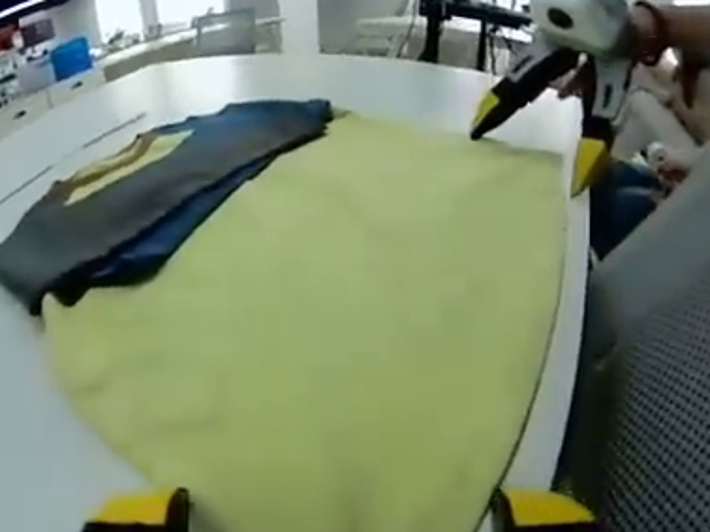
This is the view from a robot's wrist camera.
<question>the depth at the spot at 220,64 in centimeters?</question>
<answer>80.2</answer>
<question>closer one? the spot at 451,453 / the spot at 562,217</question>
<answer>spot at 451,453</answer>
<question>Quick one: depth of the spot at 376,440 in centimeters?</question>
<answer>13.1</answer>
